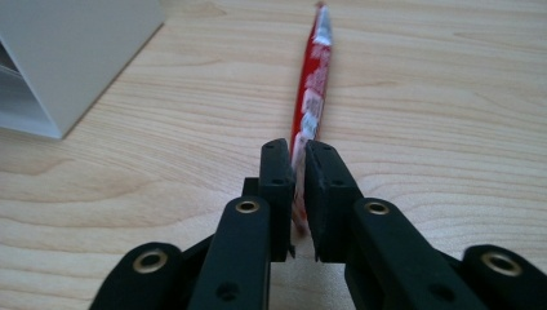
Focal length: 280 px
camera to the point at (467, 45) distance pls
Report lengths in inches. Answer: roughly 7.4 in
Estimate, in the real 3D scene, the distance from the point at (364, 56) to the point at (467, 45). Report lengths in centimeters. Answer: roughly 7.1 cm
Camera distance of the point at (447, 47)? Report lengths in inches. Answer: roughly 7.4 in
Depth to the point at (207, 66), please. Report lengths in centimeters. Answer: roughly 18.9 cm
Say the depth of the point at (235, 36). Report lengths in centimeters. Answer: roughly 20.8 cm
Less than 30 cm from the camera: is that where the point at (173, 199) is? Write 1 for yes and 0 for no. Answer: 1
